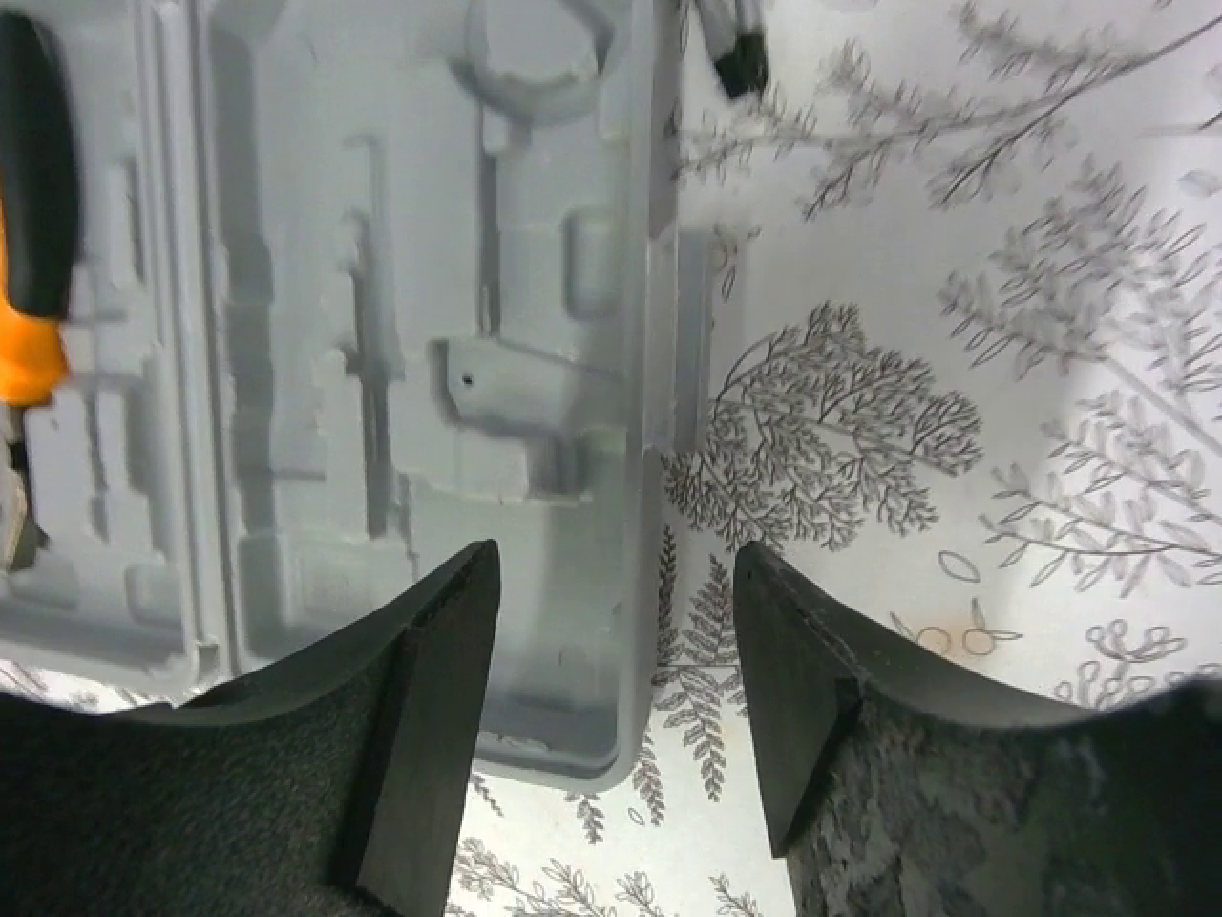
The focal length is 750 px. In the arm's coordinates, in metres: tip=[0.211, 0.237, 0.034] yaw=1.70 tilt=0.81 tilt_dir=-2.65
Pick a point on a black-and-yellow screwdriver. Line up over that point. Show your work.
Black-and-yellow screwdriver: at (41, 180)
Going straight down, the gripper lands at: (653, 535)
Error right in the image ≈ -0.183 m
Error up in the image ≈ 0.093 m
Image right, in the arm's axes = (cos(yaw), sin(yaw)) = (cos(1.70), sin(1.70)) = (-0.129, 0.992)
Image up, in the arm's axes = (-sin(yaw), cos(yaw)) = (-0.992, -0.129)
Move = error right * image right + error up * image up = -0.183 * (-0.129, 0.992) + 0.093 * (-0.992, -0.129) = (-0.069, -0.194) m
Target = tip + move = (0.211, 0.237) + (-0.069, -0.194) = (0.142, 0.043) m
Distance to move = sqrt((-0.069)^2 + (-0.194)^2) = 0.206 m
Already lined up (within 0.02 m)? 0.206 >= 0.02, so no
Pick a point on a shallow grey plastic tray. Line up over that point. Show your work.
Shallow grey plastic tray: at (384, 333)
Going straight down, the gripper lands at: (653, 535)
Error right in the image ≈ -0.071 m
Error up in the image ≈ 0.046 m
Image right, in the arm's axes = (cos(yaw), sin(yaw)) = (cos(1.70), sin(1.70)) = (-0.129, 0.992)
Image up, in the arm's axes = (-sin(yaw), cos(yaw)) = (-0.992, -0.129)
Move = error right * image right + error up * image up = -0.071 * (-0.129, 0.992) + 0.046 * (-0.992, -0.129) = (-0.036, -0.076) m
Target = tip + move = (0.211, 0.237) + (-0.036, -0.076) = (0.175, 0.161) m
Distance to move = sqrt((-0.036)^2 + (-0.076)^2) = 0.084 m
Already lined up (within 0.02 m)? 0.084 >= 0.02, so no
